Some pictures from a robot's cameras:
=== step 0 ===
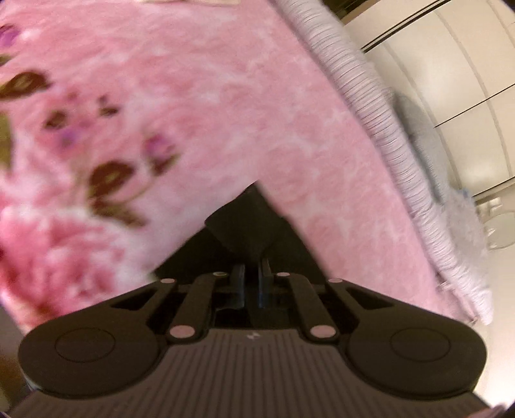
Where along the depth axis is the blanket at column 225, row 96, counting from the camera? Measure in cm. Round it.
29

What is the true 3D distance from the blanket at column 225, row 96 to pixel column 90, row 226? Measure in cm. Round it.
23

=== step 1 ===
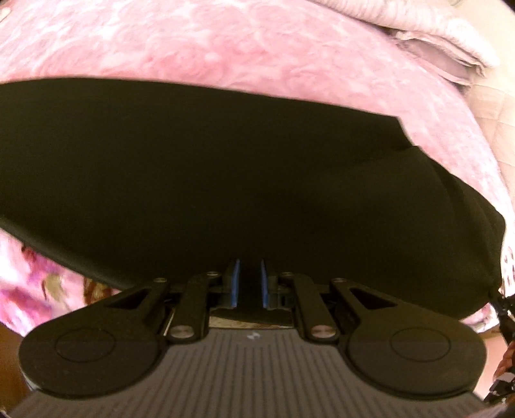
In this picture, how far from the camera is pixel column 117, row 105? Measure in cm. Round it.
20

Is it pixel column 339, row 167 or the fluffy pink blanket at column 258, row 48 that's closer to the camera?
pixel column 339, row 167

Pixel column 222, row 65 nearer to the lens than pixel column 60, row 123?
Nope

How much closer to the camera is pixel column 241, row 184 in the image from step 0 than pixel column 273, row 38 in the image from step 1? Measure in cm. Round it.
8

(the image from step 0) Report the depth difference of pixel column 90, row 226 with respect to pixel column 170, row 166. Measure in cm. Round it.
-6

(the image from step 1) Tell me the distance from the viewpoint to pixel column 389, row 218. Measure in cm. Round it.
20

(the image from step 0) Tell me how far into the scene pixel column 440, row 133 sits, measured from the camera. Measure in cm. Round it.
150

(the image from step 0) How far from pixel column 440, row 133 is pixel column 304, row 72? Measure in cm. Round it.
179

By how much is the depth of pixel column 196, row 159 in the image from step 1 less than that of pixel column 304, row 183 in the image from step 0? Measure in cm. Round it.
16

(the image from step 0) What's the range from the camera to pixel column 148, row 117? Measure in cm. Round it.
21

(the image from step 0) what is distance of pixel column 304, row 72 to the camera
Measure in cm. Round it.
50

